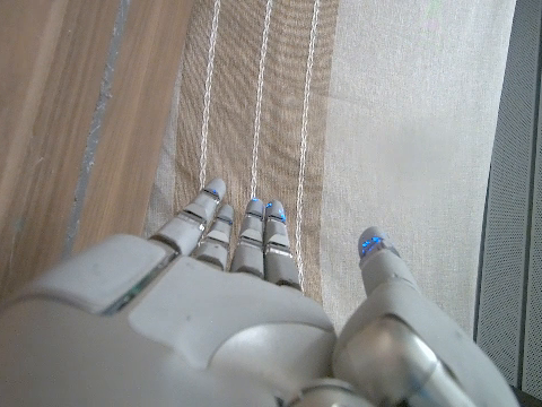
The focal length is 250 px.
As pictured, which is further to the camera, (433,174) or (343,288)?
(433,174)

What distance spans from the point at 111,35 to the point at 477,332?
5.281ft

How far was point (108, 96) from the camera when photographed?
0.817 ft

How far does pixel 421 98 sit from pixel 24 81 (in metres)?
0.73

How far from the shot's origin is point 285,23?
56.6 centimetres

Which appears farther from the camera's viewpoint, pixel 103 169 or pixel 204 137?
pixel 204 137

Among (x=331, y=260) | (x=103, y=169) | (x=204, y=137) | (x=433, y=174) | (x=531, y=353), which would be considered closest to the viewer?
(x=103, y=169)

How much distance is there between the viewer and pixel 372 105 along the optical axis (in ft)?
1.99

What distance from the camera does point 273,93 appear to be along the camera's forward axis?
1.816 feet

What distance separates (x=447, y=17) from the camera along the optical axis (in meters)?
0.66

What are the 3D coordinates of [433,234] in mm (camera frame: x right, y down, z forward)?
(406, 72, 630)

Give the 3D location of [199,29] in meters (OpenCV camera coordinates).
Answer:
(-0.146, -0.327, 0.529)

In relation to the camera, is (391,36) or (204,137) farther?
(391,36)

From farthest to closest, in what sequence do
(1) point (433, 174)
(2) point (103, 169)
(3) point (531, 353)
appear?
(3) point (531, 353), (1) point (433, 174), (2) point (103, 169)

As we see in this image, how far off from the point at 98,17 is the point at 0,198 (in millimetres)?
152

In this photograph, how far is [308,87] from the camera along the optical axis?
0.57m

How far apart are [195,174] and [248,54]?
26.2 centimetres

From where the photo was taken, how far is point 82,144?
0.22m

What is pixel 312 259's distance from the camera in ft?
1.84

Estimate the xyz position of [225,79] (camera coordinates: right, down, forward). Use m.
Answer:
(-0.095, -0.237, 0.534)

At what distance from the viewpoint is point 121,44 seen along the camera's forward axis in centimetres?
25.7

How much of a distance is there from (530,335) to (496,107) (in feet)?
3.07

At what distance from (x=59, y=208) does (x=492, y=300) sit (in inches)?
60.88
